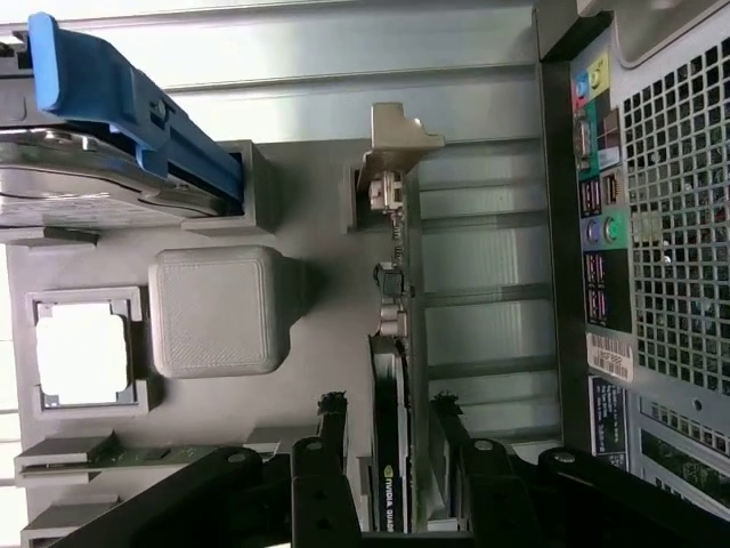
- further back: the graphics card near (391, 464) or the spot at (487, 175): spot at (487, 175)
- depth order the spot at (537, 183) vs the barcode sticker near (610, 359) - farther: spot at (537, 183)
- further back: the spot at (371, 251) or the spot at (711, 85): spot at (371, 251)
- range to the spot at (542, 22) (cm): 22
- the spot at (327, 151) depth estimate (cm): 23
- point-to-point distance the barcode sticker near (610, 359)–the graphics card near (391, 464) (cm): 12
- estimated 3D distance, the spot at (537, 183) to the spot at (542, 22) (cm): 8
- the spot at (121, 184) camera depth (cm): 12
